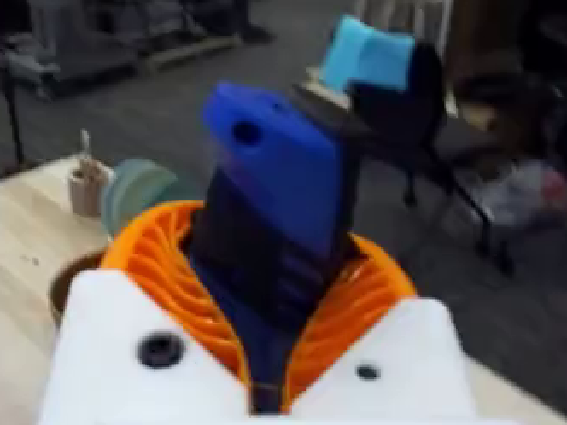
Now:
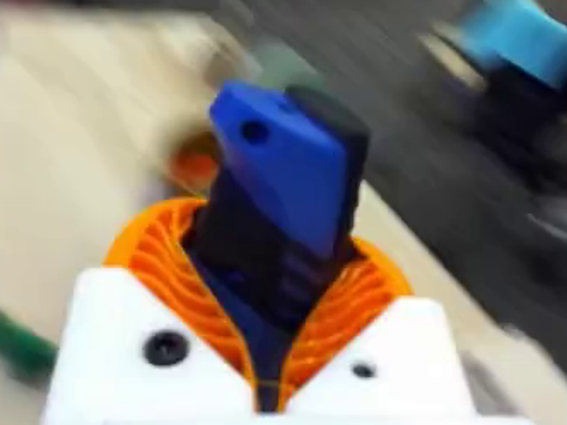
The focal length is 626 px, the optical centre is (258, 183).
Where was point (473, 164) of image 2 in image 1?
[381, 176]
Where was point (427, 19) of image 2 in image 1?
[294, 64]
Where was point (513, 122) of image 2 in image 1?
[391, 130]
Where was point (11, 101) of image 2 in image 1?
out of view
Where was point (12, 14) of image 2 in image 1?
out of view
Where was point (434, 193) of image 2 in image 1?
[356, 216]
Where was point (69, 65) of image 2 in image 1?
out of view
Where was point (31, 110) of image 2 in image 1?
out of view
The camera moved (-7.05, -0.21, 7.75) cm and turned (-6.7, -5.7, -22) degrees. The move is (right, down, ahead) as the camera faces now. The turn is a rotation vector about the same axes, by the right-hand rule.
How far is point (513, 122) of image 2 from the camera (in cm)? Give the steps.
Same point in image 1: (391, 130)
Lens distortion: small
Corrected for the turn = (391, 130) rotated by (6.7, 5.7, 22) degrees = (483, 123)
Disparity in x = 483 − 513 = -30 px
Pixels from centre = 483 − 258 = 225 px
Depth = (focal length × move right − pixels from centre × move ahead) / disparity = (626 × (-7.05) − 225 × 7.75) / (-30) = (-4413.3 − 1743.75) / (-30) = -6157.05 / (-30) = 205.2 cm
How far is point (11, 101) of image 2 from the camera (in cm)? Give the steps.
Same point in image 1: out of view, so can't triangulate
Depth by eye ≈ 70.2 cm
